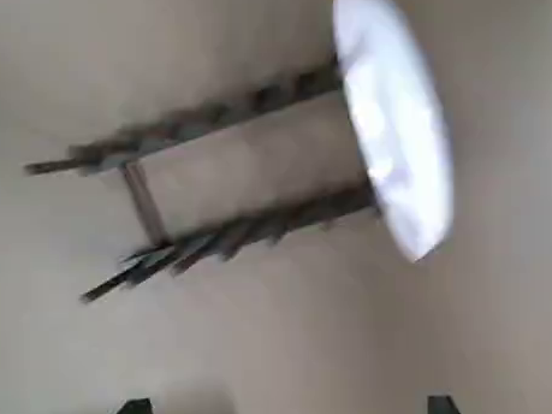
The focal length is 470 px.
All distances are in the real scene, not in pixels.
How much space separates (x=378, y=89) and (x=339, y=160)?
173 mm

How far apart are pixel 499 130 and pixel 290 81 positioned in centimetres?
19.2

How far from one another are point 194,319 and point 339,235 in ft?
0.56

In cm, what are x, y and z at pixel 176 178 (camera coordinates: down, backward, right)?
(-2.6, -45.6, -9.4)

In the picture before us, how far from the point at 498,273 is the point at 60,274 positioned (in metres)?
0.43

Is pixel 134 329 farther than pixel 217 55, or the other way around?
pixel 134 329

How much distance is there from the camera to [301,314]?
1.501 feet

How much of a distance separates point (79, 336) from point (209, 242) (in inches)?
7.28

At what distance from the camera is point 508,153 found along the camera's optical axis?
40.5 centimetres

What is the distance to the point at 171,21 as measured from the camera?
1.421ft

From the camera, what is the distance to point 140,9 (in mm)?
436

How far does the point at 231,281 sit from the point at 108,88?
21.2cm

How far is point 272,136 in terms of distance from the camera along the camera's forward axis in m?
0.44

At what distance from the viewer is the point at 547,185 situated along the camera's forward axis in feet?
1.32

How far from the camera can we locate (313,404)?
0.47 metres

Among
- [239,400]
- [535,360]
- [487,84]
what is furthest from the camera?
[239,400]

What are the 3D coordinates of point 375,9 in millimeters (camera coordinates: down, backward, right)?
(-107, -255, 55)

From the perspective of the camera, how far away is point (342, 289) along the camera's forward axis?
44.7cm

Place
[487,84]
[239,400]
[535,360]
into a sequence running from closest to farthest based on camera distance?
[487,84] < [535,360] < [239,400]

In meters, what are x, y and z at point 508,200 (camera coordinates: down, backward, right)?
(-0.006, -0.411, 0.214)

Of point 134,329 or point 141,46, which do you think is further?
point 134,329

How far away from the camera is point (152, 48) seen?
43.9 cm

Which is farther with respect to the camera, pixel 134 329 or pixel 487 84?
pixel 134 329
